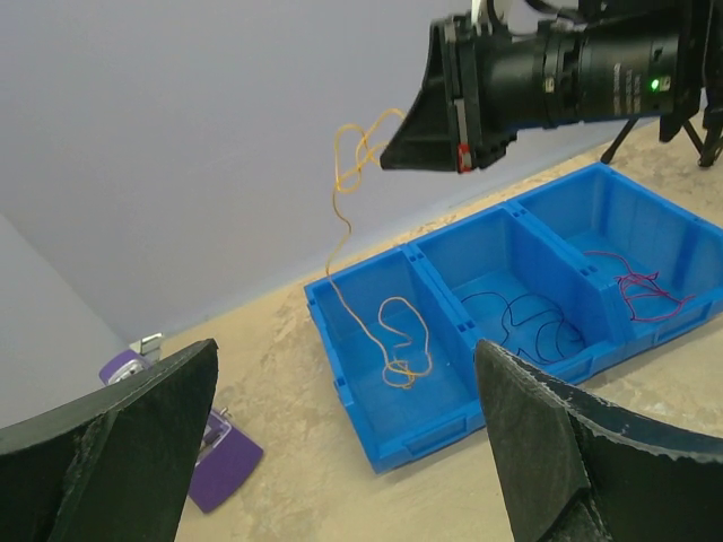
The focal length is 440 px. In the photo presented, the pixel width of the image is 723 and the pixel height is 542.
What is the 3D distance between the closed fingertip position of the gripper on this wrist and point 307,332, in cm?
54.6

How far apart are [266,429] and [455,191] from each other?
1.764ft

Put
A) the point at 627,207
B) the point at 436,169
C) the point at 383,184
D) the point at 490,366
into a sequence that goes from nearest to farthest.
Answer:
the point at 490,366 → the point at 436,169 → the point at 627,207 → the point at 383,184

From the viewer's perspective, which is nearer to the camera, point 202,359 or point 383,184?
point 202,359

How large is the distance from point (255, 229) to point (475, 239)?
0.365 metres

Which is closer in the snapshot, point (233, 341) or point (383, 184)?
point (233, 341)

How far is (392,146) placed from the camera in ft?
1.167

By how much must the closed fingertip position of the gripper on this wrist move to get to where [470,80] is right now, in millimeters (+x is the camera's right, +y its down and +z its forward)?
(72, -146, 126)

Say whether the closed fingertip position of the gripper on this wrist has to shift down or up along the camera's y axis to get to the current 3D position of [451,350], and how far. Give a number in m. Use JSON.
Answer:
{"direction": "down", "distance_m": 0.071}

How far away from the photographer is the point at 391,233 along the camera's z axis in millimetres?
825

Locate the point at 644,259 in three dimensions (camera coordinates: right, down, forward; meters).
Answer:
(0.379, -0.021, 0.600)

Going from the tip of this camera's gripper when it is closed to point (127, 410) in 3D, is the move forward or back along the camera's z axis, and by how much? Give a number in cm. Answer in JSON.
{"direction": "back", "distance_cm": 5.8}

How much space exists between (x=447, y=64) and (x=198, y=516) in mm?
539

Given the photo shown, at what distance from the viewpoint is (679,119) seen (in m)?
0.247

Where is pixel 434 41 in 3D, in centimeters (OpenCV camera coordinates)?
(4.3, -15.2, 28.5)

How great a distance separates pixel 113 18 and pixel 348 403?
53.6 cm

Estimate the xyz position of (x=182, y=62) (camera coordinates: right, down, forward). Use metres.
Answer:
(-0.248, -0.282, 0.580)

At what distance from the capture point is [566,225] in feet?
2.179

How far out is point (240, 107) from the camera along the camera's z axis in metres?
0.635

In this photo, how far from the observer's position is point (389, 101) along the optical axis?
0.702 meters

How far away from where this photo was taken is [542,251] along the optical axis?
1.788ft

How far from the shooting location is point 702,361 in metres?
0.492

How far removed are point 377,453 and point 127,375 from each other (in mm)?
261

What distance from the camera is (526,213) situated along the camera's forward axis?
58.2 centimetres

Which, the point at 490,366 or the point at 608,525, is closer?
the point at 608,525

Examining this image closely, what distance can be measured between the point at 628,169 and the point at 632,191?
9.54 inches

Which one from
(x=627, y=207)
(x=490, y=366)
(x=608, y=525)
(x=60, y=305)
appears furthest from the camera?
(x=60, y=305)
